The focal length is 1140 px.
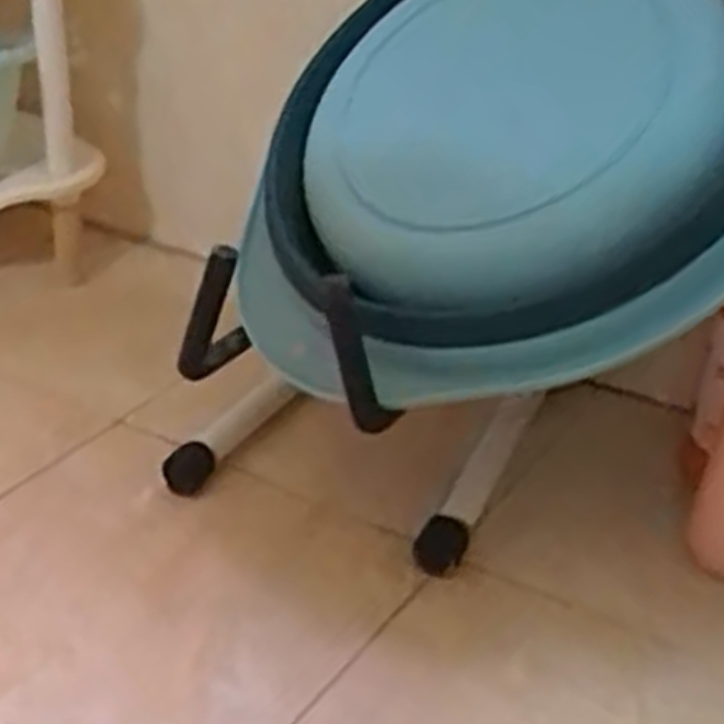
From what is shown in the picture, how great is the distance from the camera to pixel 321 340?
0.71m

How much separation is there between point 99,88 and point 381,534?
59.2cm

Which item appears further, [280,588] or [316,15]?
[316,15]

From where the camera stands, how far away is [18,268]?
1076 mm

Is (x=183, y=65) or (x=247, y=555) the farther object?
(x=183, y=65)

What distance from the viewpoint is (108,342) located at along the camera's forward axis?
101.4 centimetres

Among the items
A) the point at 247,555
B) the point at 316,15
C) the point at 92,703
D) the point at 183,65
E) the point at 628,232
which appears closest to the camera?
the point at 92,703

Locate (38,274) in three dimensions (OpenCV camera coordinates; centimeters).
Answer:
(-31.0, -8.4, 108.3)

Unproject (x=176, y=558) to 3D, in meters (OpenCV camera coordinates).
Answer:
(-0.128, 0.136, 0.777)

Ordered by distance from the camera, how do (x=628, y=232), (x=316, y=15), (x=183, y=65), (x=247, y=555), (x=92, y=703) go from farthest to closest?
(x=183, y=65) → (x=316, y=15) → (x=247, y=555) → (x=628, y=232) → (x=92, y=703)

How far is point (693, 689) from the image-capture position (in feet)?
2.20

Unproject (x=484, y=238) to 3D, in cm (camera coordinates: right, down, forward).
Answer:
(7.6, -7.7, 72.1)

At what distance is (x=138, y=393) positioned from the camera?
3.042 feet

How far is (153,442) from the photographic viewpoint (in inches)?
34.13

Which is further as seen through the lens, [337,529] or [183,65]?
[183,65]

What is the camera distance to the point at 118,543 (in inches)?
31.03

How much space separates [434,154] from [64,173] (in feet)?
1.37

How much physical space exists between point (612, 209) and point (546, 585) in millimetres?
250

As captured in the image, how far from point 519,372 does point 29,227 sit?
1.976 feet

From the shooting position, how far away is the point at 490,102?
0.76 m

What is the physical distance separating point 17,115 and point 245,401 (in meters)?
0.40

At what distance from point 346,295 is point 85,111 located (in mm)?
580

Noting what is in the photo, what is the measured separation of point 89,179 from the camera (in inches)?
42.39
